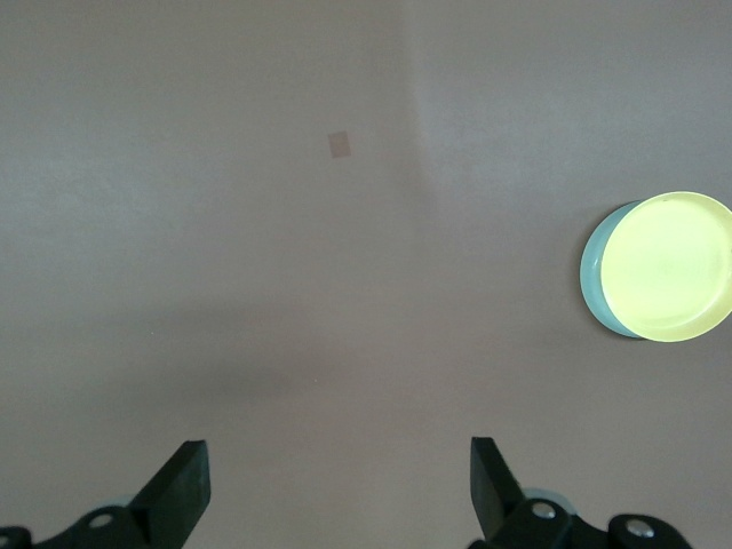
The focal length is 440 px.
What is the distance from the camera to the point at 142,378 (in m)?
0.585

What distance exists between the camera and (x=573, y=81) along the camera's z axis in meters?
0.539

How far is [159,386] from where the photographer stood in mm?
587

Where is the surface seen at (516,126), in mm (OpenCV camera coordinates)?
(181, -189, 545)

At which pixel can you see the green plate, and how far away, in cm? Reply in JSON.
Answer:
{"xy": [669, 269], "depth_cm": 55.8}

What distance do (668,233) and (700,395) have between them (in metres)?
0.232

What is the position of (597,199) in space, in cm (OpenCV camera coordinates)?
(29.0, -10.1, 56.0)

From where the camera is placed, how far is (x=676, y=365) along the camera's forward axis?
1.940 feet

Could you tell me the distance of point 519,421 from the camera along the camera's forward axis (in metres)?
0.598

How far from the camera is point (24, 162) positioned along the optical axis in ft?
1.788

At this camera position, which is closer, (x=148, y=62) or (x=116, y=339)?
(x=148, y=62)

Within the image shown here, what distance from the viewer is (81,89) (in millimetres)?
534

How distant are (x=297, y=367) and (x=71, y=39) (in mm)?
485

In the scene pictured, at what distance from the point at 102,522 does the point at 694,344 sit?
2.285 ft

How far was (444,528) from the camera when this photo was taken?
61.9 cm

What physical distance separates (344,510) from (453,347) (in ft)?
0.906

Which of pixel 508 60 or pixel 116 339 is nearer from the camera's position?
pixel 508 60
